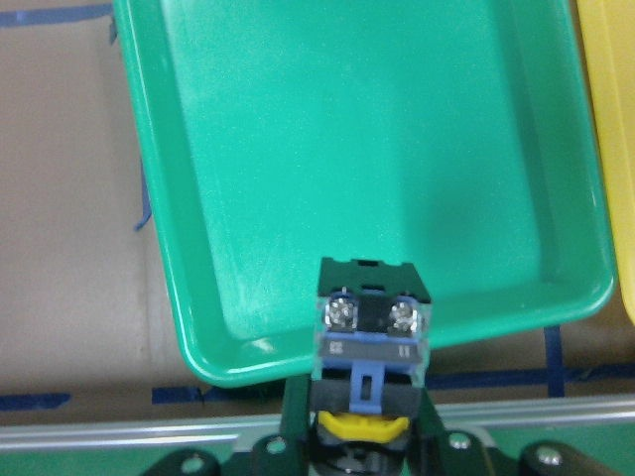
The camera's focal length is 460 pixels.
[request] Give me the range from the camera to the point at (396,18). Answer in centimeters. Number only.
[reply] 27.8
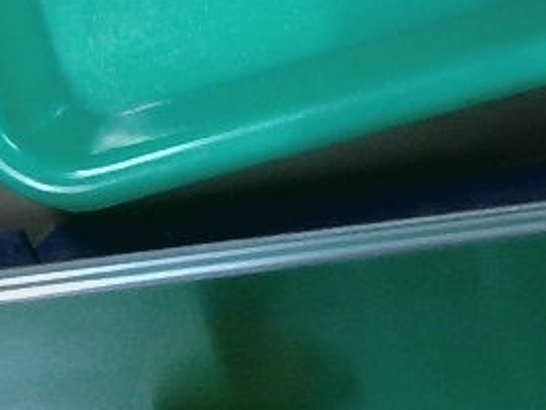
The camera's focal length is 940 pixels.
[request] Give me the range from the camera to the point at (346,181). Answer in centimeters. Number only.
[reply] 24.7
